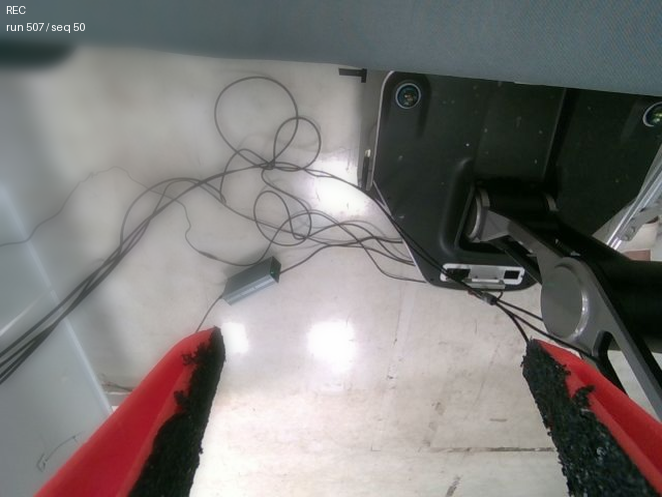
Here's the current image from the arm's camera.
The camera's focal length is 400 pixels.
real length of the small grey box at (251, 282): 0.23 m
